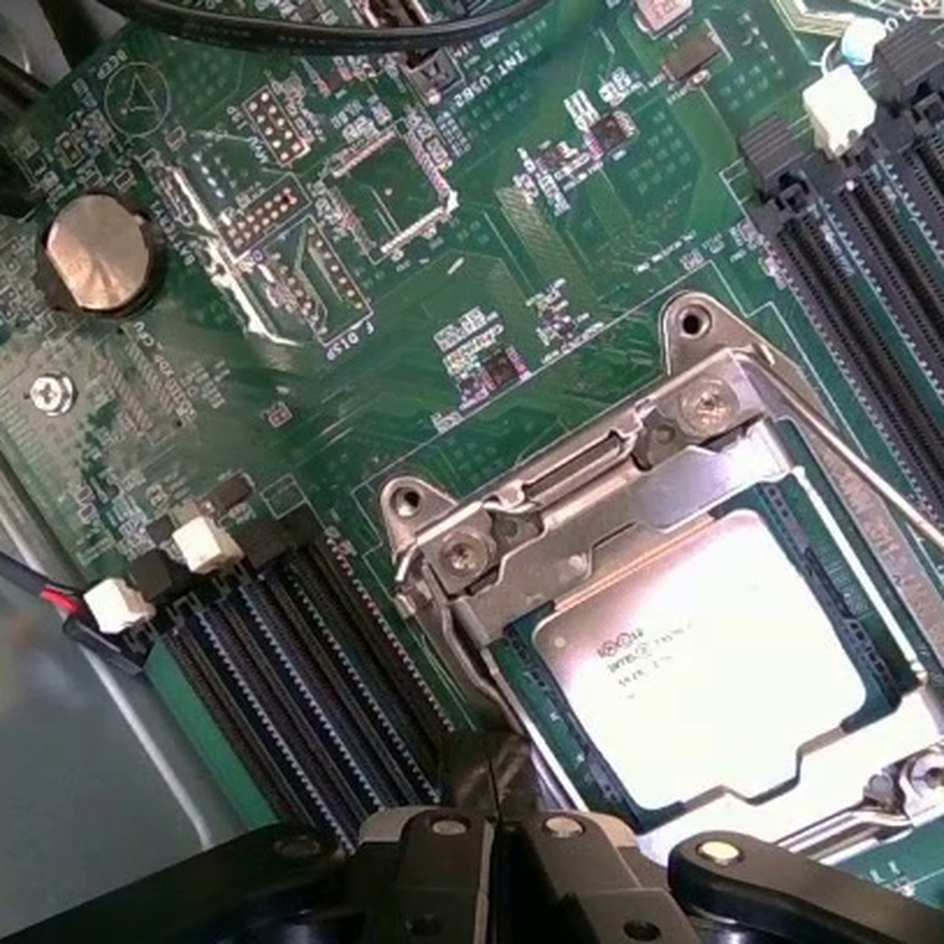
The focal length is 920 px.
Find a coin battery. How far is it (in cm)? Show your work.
Pixel: (100, 253)
Opposite edges: (69, 205), (135, 298)
Apparent span = sqrt((135 - 69)^2 + (298 - 205)^2) = 114 px
Physical span ≈ 2.0 cm
Depth = focal length * physical span / apparent span = 920 * 2.0 / 114 = 16.1 cm
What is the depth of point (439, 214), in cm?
15.2
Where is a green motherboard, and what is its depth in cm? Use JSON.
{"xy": [441, 249], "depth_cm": 15.3}
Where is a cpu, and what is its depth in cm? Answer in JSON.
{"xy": [724, 645], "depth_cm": 14.6}
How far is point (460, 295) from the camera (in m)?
0.153
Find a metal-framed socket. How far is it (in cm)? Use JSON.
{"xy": [690, 418], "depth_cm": 14.3}
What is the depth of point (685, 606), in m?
0.146
